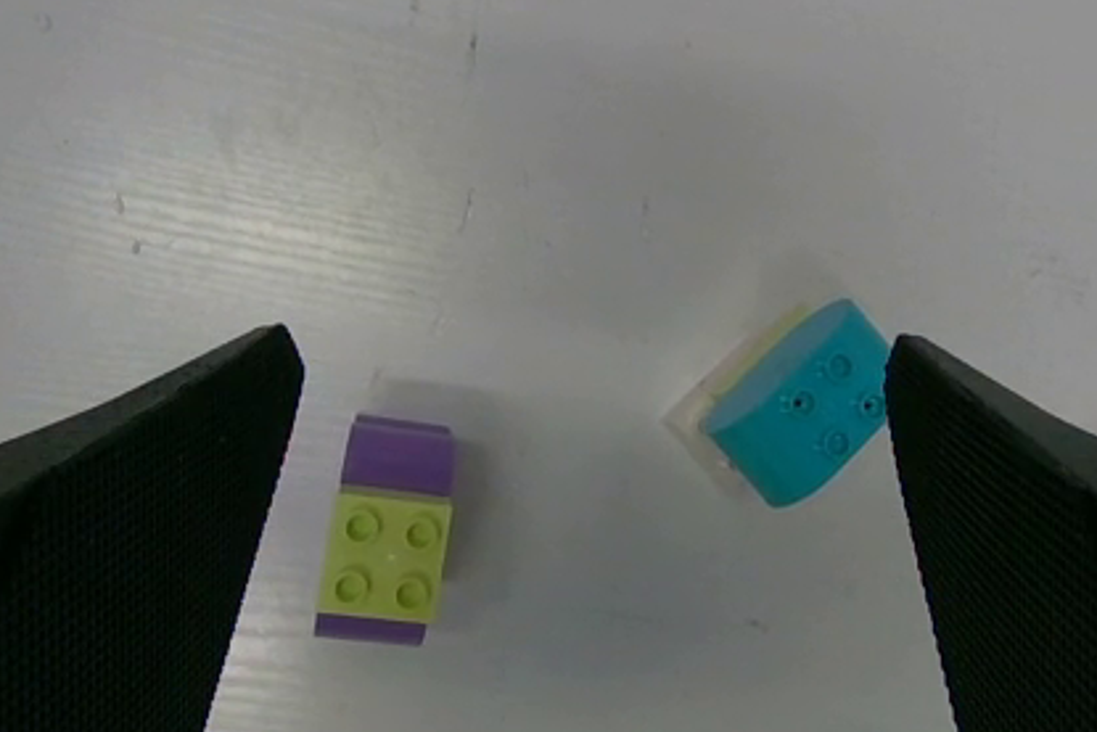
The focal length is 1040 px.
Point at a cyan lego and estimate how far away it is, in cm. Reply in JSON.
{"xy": [804, 408], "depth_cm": 30.6}
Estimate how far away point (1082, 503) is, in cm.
8.8
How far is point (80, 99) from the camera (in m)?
0.347
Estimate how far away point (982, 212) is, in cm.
41.2
